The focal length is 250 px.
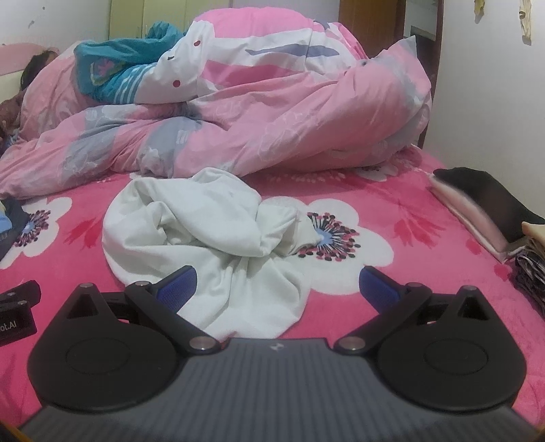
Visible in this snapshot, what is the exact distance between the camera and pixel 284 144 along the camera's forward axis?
458 mm

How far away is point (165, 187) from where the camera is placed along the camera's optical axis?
0.34m

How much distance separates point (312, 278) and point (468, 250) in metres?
0.34

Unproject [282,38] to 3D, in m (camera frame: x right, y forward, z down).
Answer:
(0.012, 0.581, -0.477)

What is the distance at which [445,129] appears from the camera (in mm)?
1554

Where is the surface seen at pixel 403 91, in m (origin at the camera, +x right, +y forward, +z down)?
(0.297, 0.498, -0.287)

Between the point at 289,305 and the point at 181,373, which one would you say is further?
the point at 289,305

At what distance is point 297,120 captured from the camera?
18.42 inches

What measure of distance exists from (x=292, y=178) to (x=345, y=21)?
2115mm

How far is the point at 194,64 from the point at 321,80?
1.133 ft

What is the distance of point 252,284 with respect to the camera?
31.4 cm

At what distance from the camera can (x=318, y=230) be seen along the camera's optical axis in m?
0.43

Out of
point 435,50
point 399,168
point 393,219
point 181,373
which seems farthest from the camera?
point 435,50

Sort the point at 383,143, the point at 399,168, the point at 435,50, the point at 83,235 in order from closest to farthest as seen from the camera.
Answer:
the point at 83,235, the point at 383,143, the point at 399,168, the point at 435,50

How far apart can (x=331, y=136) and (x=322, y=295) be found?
303 millimetres

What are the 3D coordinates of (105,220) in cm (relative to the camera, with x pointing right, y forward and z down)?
(-24.1, 29.8, 1.1)

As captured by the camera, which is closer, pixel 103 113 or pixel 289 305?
pixel 289 305

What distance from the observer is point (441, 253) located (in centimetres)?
39.5

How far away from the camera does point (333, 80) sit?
53.4 centimetres

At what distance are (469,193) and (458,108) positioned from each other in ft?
4.63

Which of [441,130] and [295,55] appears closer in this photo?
[295,55]

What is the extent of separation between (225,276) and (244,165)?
0.803ft

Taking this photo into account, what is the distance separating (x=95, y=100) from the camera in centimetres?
61.7
